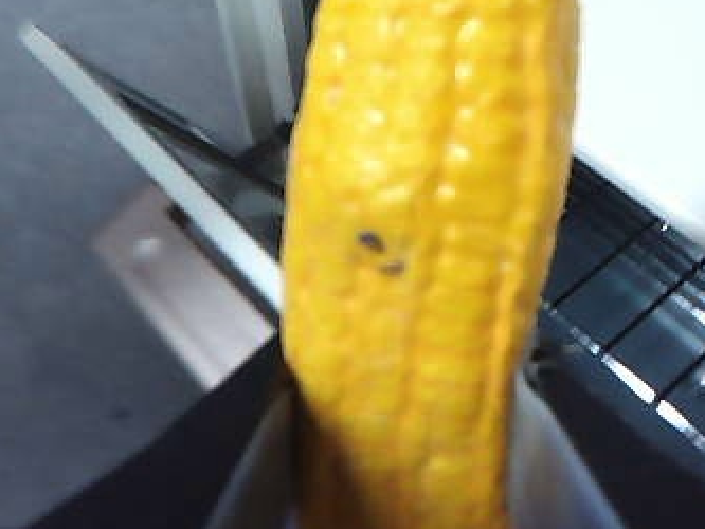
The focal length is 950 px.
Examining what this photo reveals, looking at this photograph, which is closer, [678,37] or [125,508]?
[125,508]

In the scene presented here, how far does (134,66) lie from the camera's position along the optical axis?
0.551 meters

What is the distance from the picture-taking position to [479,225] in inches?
4.09

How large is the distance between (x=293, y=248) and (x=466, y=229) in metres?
0.022

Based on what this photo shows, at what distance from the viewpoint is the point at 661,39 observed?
0.254 metres

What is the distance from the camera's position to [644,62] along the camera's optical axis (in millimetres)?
249

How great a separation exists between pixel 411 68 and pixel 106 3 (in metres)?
0.531

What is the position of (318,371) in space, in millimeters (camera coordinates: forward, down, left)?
(114, 13, 4)

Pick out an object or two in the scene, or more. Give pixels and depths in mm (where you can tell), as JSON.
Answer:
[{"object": "yellow corn", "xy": [430, 157], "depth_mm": 101}, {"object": "partly open door", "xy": [157, 157]}]

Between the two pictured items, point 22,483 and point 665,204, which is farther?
point 22,483

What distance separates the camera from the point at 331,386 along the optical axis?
0.373 ft

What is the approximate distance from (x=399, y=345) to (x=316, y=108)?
2.8cm

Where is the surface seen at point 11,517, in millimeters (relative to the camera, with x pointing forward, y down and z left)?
(402, 100, 135)

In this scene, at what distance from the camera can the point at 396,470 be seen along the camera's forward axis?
114 millimetres

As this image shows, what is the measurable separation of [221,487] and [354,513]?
31mm

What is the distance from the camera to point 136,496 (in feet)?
0.294

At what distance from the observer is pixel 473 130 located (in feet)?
0.329

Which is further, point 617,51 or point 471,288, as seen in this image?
point 617,51
